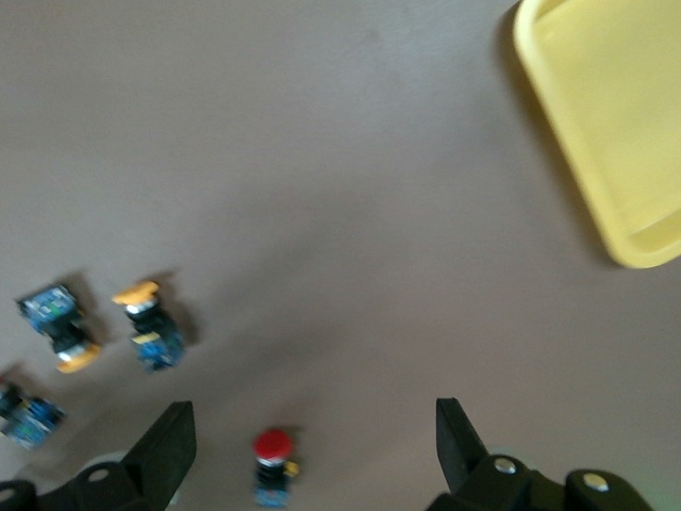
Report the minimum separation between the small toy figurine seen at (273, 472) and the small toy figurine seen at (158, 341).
0.119 meters
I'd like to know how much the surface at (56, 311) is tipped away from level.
52°
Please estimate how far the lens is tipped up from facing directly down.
16°
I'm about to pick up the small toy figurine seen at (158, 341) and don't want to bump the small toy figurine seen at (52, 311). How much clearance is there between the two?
0.045 meters
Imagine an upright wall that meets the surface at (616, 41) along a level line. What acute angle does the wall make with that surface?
89°
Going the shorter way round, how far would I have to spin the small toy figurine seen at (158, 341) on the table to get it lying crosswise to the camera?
73°
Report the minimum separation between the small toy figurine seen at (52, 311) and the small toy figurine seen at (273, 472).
0.178 meters
